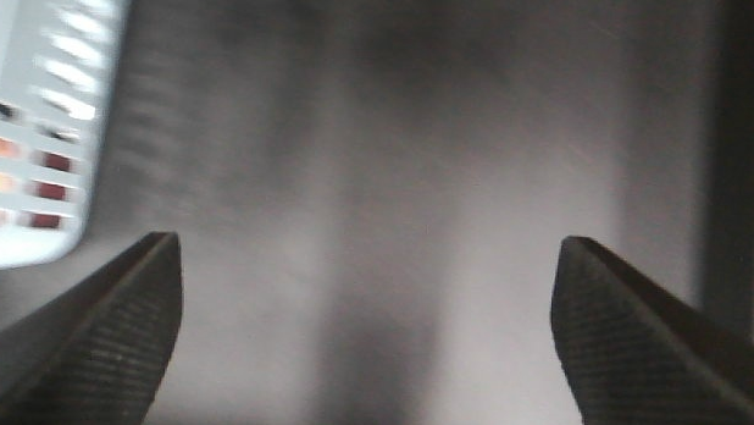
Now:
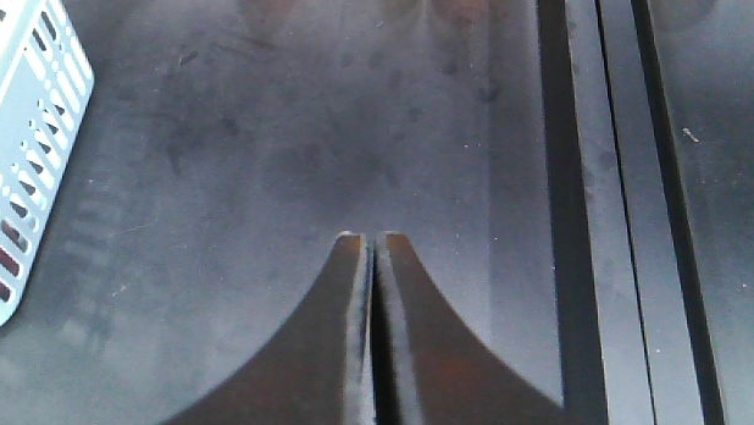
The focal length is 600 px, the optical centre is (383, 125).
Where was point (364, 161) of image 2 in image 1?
[463, 54]
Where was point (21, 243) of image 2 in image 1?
[68, 165]
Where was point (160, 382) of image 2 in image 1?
[240, 314]
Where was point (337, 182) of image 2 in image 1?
[429, 83]
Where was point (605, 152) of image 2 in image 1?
out of view
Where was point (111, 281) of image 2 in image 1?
[178, 200]
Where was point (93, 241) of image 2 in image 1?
[153, 153]
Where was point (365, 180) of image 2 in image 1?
[465, 79]
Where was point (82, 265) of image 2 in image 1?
[145, 181]
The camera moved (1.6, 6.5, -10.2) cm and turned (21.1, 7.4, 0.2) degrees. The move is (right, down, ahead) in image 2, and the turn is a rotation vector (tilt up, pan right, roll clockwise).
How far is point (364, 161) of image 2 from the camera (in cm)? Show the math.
Same point in image 1: (463, 54)
Lens distortion: small
With the camera's turn undone = (463, 54) rotated by (-21.1, -7.4, -0.2) degrees = (385, 278)
Shift in y = 278 - 161 = 117 px
Pixels from centre = 278 - 125 = 153 px
Depth = (focal length * move down - pixels from centre * move ahead) / shift = (600 * 6.5 - 153 * (-10.2)) / 117 = (3900 - (-1560.6)) / 117 = 5460.6 / 117 = 46.7 cm
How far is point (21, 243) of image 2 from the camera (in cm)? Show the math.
Same point in image 1: (68, 165)
Lens distortion: small
With the camera's turn undone = (68, 165) rotated by (-21.1, -7.4, -0.2) degrees = (-80, 420)
Shift in y = 420 - 243 = 177 px
Pixels from centre = 420 - 125 = 295 px
Depth = (focal length * move down - pixels from centre * move ahead) / shift = (600 * 6.5 - 295 * (-10.2)) / 177 = (3900 - (-3009)) / 177 = 6909 / 177 = 39.0 cm
